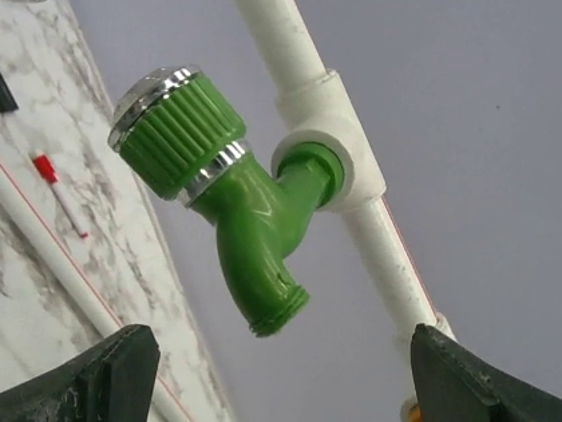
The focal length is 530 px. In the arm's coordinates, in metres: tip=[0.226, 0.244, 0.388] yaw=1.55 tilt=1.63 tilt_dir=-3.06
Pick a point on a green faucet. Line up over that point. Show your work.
Green faucet: at (179, 133)
Where the gripper would land: (276, 335)
Gap right in the picture ≈ -0.049 m
Gap up in the picture ≈ 0.043 m
Picture right, in the arm's axes = (cos(yaw), sin(yaw)) = (cos(1.55), sin(1.55)) = (0.021, 1.000)
Picture up, in the arm's axes = (-sin(yaw), cos(yaw)) = (-1.000, 0.021)
Move = gap right × picture right + gap up × picture up = -0.049 × (0.021, 1.000) + 0.043 × (-1.000, 0.021) = (-0.044, -0.048) m
New position = tip + move = (0.226, 0.244) + (-0.044, -0.048) = (0.182, 0.196) m
Distance to move = √((-0.044)² + (-0.048)²) = 0.065 m
Lined up to begin with (within 0.02 m)? 0.065 ≥ 0.02, so no
